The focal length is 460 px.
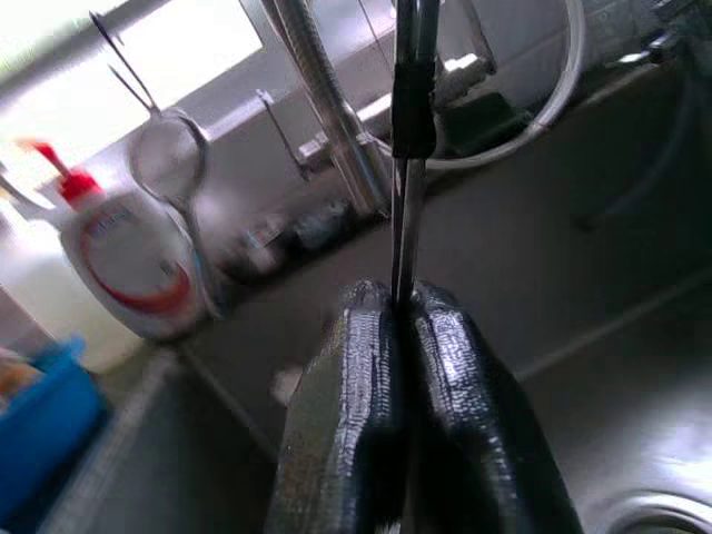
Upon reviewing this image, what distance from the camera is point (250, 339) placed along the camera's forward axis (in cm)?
41.9

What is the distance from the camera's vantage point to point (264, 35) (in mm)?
440

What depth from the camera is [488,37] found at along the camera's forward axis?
41.5 cm

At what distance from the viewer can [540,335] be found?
1.504ft

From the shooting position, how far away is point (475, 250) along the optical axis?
422 mm

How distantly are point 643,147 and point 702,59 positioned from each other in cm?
14.8

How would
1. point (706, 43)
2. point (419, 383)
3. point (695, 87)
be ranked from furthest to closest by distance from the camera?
point (695, 87) → point (706, 43) → point (419, 383)

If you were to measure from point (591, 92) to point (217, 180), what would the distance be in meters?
0.355

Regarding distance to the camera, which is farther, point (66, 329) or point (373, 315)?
point (66, 329)

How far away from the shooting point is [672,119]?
0.395m

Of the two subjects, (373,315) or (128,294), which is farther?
(128,294)

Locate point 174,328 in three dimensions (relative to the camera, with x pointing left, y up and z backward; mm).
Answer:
(171, -56, -407)

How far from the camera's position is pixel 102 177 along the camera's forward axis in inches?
15.74

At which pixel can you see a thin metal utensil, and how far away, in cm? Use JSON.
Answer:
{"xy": [408, 167], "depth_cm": 7.9}

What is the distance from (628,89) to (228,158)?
0.369 meters

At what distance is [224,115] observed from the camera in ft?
1.510

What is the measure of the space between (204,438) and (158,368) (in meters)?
0.071

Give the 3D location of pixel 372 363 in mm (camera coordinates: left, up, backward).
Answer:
(-2, -14, -65)
